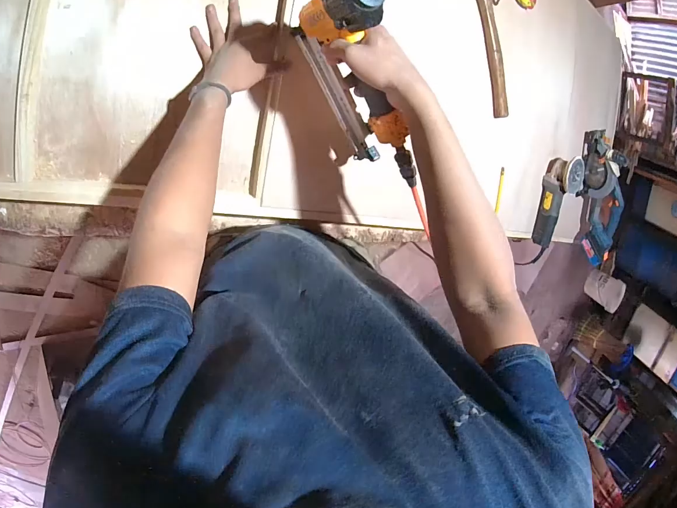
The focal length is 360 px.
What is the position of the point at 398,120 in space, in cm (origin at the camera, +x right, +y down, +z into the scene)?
(7.7, -15.7, 40.7)

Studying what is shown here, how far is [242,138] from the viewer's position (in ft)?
1.817

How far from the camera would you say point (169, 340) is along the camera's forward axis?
0.248m

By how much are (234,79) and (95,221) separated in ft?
1.241

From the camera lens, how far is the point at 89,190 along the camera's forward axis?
17.61 inches

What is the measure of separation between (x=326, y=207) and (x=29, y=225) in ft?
1.871

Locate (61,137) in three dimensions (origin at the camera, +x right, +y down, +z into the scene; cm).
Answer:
(-43.1, -18.5, 41.8)

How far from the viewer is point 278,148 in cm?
55.3

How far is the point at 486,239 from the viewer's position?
13.48 inches

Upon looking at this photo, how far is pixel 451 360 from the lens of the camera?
1.090ft

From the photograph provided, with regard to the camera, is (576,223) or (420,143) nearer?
(420,143)

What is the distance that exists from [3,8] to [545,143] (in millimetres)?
1249

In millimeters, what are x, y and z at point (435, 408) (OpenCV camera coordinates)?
(77, 115, 246)

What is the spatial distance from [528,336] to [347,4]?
0.366 meters

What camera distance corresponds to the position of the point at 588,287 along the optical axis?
8.370ft

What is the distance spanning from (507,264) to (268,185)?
39.2 cm

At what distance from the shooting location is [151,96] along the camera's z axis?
18.21 inches

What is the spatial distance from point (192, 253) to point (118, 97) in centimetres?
33.2

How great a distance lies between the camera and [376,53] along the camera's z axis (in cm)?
33.5
